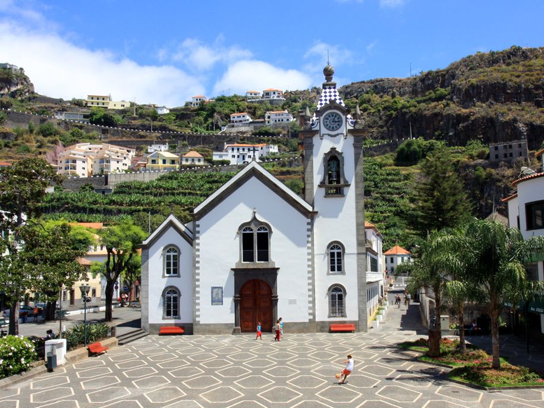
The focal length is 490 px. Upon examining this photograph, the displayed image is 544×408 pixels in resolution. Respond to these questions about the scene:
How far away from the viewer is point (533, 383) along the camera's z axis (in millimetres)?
17303

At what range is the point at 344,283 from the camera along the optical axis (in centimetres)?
3071

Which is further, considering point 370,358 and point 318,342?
point 318,342

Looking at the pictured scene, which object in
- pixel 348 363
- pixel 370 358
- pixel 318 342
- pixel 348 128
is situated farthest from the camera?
pixel 348 128

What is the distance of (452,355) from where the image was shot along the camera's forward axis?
71.3 feet

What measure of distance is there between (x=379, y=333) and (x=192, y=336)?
11592 millimetres

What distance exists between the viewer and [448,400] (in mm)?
15942

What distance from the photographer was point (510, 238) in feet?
60.4

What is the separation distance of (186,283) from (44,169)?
11.2m

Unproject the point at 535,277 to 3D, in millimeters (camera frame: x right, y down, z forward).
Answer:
(14983, 4177, 27575)

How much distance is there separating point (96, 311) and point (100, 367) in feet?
84.2

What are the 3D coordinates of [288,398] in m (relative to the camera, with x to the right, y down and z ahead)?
(0.55, 6.69, 16.81)

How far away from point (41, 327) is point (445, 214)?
35.0 m

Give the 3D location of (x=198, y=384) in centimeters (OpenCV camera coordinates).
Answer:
(-281, 694, 1882)

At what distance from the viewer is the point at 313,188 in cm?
3183

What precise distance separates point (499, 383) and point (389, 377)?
400 cm

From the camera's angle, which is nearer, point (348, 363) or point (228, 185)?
point (348, 363)

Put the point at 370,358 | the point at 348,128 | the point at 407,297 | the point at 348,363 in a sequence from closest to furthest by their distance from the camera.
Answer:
1. the point at 348,363
2. the point at 370,358
3. the point at 348,128
4. the point at 407,297

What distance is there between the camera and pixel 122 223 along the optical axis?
37431 mm

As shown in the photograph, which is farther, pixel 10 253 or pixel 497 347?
pixel 10 253

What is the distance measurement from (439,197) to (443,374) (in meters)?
28.5

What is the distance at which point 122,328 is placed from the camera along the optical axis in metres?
31.7

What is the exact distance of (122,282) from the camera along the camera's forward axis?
2459 inches
